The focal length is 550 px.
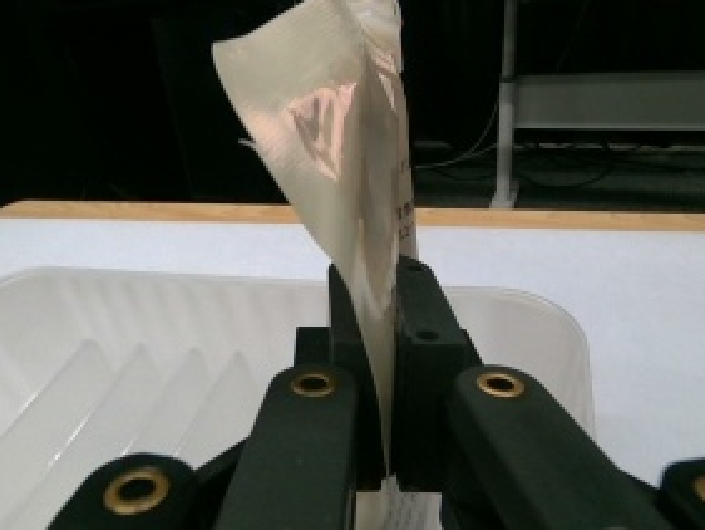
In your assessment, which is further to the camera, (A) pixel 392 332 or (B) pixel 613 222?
(B) pixel 613 222

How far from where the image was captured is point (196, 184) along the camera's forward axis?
1.562 meters

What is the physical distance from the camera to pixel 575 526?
0.049 meters

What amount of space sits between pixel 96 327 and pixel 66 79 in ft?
4.090

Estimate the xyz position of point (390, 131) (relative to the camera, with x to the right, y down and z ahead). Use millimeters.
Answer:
(6, -21, 89)

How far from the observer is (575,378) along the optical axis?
15.0 cm

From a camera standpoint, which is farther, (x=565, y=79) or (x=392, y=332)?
(x=565, y=79)

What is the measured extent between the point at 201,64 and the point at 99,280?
1.380 meters

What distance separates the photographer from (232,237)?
41.4cm

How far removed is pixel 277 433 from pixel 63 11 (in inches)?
56.54

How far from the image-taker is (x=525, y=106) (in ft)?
5.233

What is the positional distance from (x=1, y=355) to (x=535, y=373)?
0.212 meters

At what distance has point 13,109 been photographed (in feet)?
3.832

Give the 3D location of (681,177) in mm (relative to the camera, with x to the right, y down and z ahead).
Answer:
(1044, -278, 1783)

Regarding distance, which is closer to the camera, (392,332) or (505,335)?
(392,332)

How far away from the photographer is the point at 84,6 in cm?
118.8

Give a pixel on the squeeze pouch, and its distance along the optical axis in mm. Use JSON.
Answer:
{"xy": [342, 167], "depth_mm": 81}

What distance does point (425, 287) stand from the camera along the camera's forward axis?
9.7 cm
